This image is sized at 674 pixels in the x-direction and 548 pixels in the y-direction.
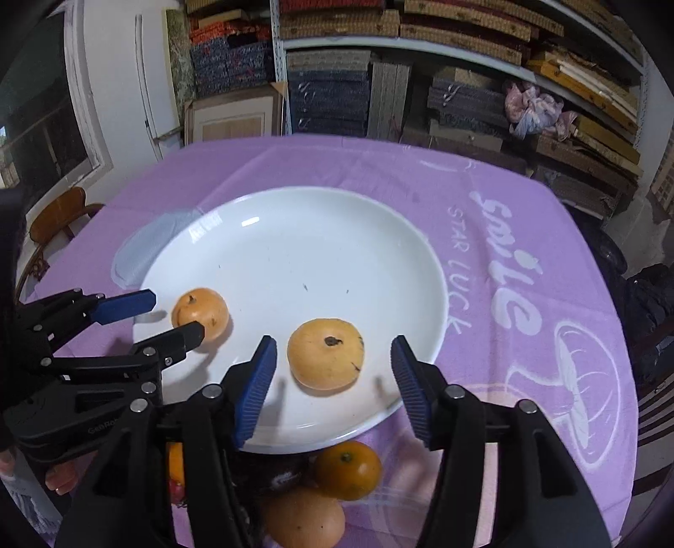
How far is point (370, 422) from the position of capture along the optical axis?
121mm

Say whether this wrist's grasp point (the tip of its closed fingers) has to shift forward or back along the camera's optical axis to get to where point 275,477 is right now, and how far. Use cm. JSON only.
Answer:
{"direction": "back", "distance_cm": 2.7}

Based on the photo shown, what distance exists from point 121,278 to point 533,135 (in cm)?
133.7

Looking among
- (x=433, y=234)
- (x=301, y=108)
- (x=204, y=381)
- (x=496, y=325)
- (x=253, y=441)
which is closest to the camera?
(x=253, y=441)

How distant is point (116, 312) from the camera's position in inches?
5.37

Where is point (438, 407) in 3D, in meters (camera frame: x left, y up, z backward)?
(-0.033, -0.040, -0.068)

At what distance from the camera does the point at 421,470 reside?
125 millimetres

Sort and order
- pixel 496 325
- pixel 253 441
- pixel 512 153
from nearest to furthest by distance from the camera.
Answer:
1. pixel 253 441
2. pixel 496 325
3. pixel 512 153

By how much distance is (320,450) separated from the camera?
0.120m

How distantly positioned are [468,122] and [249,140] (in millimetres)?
928

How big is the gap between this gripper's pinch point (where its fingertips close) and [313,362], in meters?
0.019

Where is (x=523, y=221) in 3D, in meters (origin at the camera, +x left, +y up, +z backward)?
(-0.288, 0.085, -0.305)

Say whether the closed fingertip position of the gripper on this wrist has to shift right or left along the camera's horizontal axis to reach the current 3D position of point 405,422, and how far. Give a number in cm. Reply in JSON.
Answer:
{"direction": "right", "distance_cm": 4.8}

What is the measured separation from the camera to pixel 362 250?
9.71 inches

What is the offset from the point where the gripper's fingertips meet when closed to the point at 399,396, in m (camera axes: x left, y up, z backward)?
(-0.036, -0.030, -0.001)

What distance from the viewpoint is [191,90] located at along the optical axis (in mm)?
1087

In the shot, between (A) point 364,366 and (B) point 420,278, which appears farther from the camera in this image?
(B) point 420,278

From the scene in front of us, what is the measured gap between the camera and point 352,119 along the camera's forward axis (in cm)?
106.9

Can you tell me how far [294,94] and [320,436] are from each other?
1.345 m

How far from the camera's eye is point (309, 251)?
0.824ft

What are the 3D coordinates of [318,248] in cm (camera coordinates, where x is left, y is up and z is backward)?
(1.4, 2.9, -25.4)

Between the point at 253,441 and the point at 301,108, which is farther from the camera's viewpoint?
the point at 301,108

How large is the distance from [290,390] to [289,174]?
1.080 feet

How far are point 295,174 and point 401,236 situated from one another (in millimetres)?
233

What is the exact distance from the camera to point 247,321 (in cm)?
20.0

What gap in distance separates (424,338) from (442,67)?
123.4 cm

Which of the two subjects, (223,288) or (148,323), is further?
(223,288)
